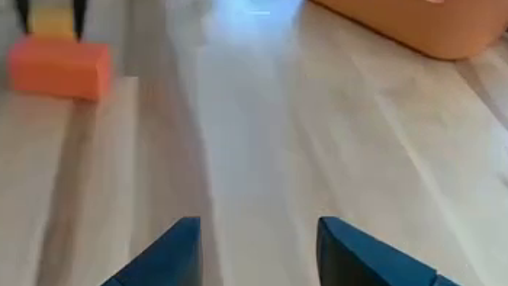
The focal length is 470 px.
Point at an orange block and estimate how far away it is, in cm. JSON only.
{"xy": [58, 67], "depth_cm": 30.9}
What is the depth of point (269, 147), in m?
0.304
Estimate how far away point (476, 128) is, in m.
0.341
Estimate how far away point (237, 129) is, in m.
0.315
